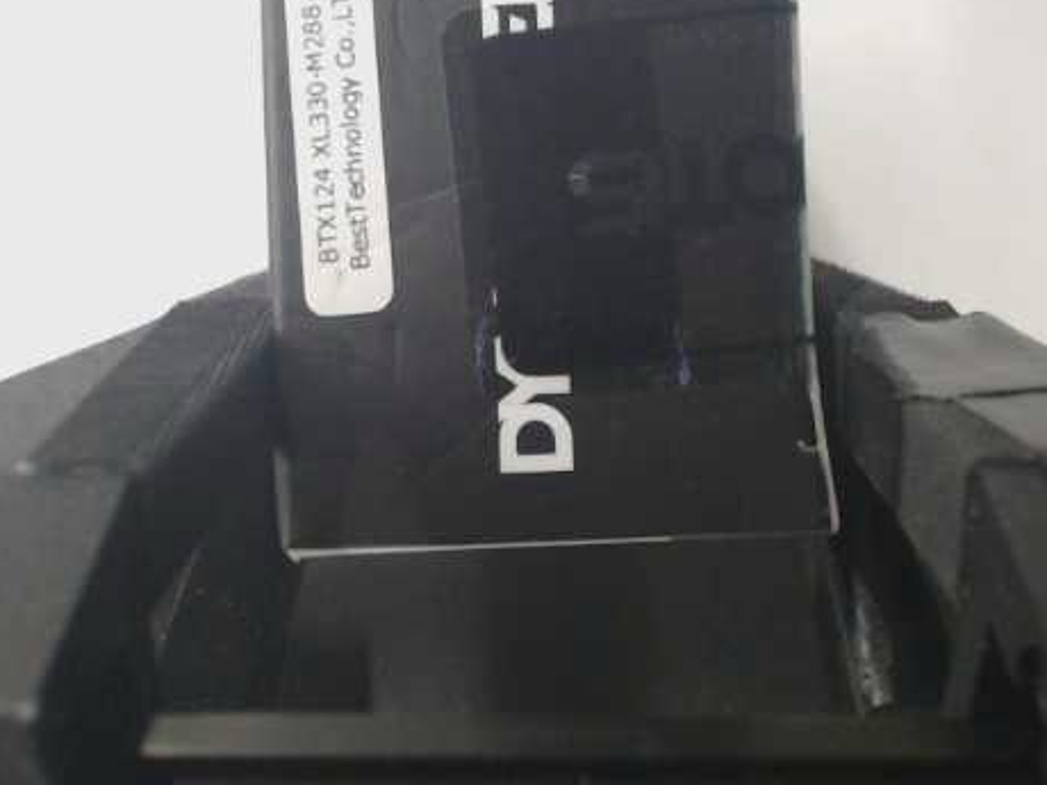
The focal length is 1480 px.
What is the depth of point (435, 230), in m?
0.122
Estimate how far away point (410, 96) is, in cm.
12.2
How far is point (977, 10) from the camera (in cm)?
18.4
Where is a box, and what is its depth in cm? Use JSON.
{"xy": [533, 85], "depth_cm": 12.1}
